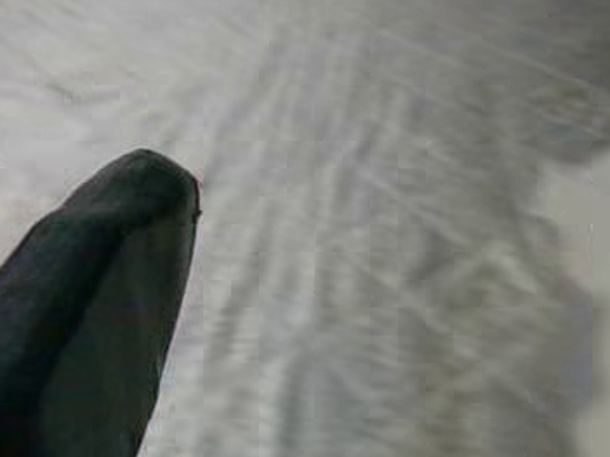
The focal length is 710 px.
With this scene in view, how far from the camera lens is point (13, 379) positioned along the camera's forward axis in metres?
0.060

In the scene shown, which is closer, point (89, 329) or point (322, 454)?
point (89, 329)

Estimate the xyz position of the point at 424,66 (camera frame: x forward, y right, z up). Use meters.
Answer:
(0.982, 0.171, 0.230)

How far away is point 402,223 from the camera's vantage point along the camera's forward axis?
2.349 feet

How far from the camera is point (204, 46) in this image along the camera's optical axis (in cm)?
104.4

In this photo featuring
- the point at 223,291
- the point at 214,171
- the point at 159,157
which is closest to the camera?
the point at 159,157

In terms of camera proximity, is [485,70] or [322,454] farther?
[485,70]

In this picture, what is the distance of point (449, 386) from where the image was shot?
0.563 metres

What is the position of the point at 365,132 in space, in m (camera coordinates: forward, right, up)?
(0.850, 0.075, 0.117)

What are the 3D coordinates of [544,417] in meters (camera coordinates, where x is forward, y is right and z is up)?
(0.539, 0.183, -0.144)

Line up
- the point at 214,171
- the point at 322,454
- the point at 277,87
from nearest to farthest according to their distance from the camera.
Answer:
the point at 322,454
the point at 214,171
the point at 277,87

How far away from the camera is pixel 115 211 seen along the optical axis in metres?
0.080

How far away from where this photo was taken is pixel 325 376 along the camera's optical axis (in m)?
0.574

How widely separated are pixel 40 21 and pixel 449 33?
2.106ft

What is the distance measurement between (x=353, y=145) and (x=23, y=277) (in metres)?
0.770

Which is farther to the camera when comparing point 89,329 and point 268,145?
point 268,145

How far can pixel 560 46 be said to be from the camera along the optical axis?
1.022 metres

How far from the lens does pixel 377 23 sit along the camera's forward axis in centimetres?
109.9

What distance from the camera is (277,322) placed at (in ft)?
2.031

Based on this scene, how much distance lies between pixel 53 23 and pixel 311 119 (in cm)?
51.2

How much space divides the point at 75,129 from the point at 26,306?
0.850 m

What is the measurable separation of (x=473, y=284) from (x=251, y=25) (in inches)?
24.86

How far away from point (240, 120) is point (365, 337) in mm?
378
